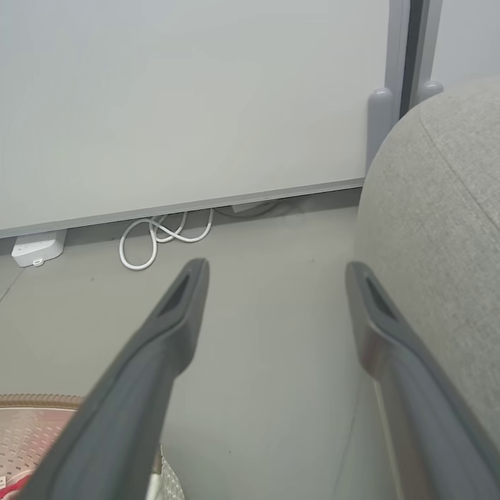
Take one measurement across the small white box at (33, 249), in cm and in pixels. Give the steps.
True size ~ 10.3 cm
Endpoints: (11, 253), (63, 246)
Size in pixels = sqrt((63 - 11)**2 + (253 - 246)**2) = 52 px
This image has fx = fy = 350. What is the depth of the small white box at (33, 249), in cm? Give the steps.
Distance = focal length * true size / size in pixels = 350 * 10.3 / 52 = 69.3 cm
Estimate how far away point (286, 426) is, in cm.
42.9
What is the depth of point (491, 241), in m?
0.162
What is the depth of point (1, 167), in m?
0.600
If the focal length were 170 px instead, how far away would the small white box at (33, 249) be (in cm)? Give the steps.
Distance = focal length * true size / size in pixels = 170 * 10.3 / 52 = 33.7 cm
